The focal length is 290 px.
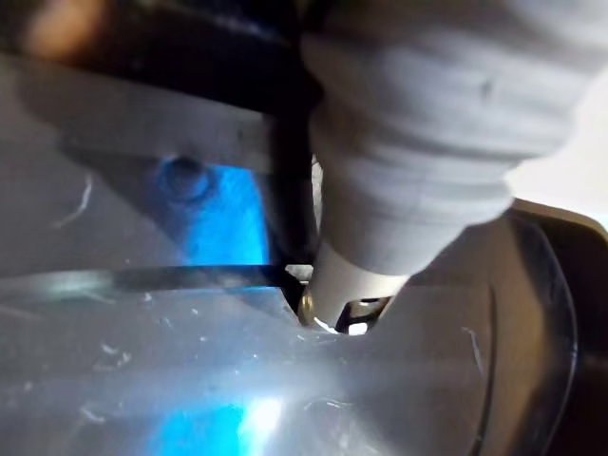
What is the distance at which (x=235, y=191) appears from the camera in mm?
102

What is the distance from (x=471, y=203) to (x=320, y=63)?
4.6cm

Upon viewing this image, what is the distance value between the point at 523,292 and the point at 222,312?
0.188 meters

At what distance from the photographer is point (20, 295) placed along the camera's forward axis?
8.1 cm

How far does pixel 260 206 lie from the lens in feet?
0.343

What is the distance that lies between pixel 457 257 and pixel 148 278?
147 millimetres

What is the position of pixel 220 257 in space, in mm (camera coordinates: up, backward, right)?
(-8, -101, -32)

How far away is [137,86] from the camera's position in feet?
0.295

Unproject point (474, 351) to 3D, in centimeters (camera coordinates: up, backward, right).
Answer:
(-6.5, -16.4, 9.2)

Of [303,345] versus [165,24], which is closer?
[165,24]

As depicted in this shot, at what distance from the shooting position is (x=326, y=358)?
119 millimetres

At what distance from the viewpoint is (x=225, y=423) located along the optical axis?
10.2 cm

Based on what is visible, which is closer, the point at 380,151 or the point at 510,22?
the point at 380,151

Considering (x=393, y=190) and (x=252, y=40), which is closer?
(x=393, y=190)

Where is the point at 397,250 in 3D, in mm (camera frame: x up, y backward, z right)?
(-4, -73, 22)

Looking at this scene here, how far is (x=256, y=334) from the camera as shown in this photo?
0.107 m

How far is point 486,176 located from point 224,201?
0.258ft

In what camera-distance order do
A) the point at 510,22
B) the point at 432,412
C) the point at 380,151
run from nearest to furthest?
the point at 380,151 → the point at 510,22 → the point at 432,412

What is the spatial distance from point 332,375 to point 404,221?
83 millimetres

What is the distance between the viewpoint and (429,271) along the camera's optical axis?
150 mm

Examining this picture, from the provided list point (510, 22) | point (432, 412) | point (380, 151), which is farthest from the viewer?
point (432, 412)

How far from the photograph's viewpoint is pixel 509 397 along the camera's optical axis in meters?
0.175

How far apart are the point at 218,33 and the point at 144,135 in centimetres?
3.8
